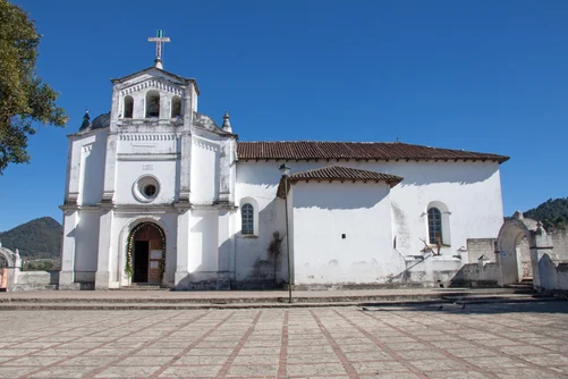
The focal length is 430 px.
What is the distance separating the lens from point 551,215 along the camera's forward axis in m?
67.4

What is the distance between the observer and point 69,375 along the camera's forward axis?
547 centimetres

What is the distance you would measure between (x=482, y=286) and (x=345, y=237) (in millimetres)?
6599

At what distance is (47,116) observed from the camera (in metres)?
16.3

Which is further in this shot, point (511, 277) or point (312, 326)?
point (511, 277)

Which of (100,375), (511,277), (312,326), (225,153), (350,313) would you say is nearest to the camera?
(100,375)

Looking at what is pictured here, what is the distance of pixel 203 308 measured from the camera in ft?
46.9

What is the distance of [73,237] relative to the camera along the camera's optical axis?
75.0 feet

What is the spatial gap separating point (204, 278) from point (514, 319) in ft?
52.2

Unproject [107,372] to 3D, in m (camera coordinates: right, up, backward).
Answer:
(-2.28, -2.36, -5.57)

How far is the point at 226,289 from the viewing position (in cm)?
2245

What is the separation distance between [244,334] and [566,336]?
586 cm

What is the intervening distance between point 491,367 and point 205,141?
20566 millimetres

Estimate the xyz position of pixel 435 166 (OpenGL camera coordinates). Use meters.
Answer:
(9.17, 1.41, -25.97)

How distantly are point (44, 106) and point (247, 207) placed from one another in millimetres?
11859

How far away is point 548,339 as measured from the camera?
7242 millimetres

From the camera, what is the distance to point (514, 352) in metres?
6.33

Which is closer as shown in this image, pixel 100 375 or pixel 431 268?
pixel 100 375

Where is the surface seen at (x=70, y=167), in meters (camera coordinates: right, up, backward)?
(-11.65, 1.21, -23.59)

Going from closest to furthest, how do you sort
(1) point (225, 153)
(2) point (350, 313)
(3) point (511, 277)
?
(2) point (350, 313)
(3) point (511, 277)
(1) point (225, 153)

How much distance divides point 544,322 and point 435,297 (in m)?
6.40

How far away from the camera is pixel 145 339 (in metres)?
8.08

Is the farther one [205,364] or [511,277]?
[511,277]
